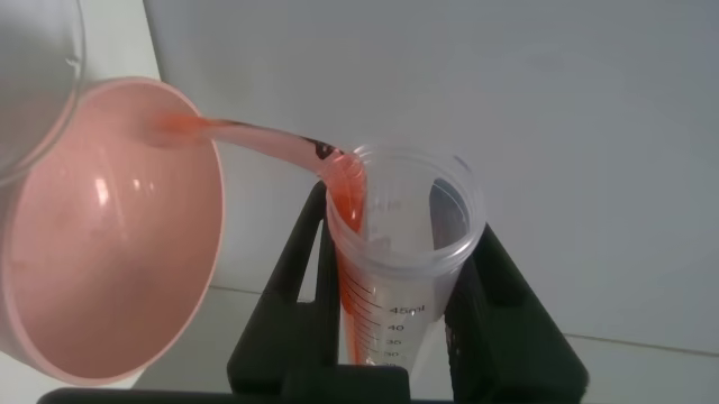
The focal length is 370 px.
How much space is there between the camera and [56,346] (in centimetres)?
17.3

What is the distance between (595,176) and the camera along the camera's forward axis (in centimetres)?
27.4

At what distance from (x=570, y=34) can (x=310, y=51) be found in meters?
0.171

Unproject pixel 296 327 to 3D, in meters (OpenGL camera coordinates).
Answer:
(-0.013, -0.025, -0.076)

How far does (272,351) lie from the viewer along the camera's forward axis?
71 mm

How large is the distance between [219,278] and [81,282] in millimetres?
183

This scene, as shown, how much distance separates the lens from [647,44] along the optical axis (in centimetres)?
22.7

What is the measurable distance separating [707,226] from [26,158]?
42.2 centimetres

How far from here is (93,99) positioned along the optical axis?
16.7cm

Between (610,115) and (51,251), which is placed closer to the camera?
(51,251)

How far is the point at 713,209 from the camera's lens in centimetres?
27.4

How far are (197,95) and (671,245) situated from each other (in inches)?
15.72

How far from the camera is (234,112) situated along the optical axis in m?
0.290

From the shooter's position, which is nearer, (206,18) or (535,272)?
(206,18)

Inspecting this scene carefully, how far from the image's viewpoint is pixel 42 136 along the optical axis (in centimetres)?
13.7

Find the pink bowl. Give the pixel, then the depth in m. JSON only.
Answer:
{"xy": [107, 242], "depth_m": 0.218}

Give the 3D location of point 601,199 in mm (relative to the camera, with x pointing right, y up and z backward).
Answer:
(190, 5, -281)

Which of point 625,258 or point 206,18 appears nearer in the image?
point 206,18
